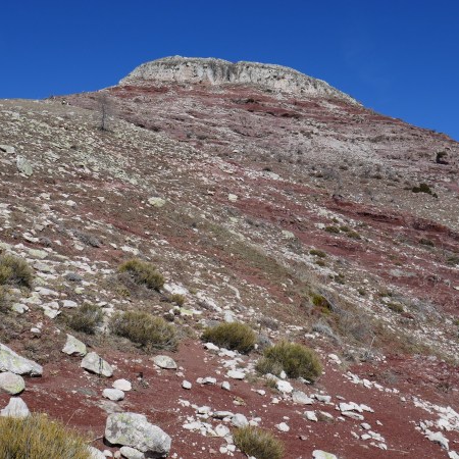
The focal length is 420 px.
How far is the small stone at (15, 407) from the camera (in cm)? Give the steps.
Endpoints: (0, 412), (30, 412)
Physical size ≈ 35.6 cm
Size in the image = 30 − 0 = 30 px
Depth = focal length × physical size / size in the image = 420 × 35.6 / 30 = 498.4 cm
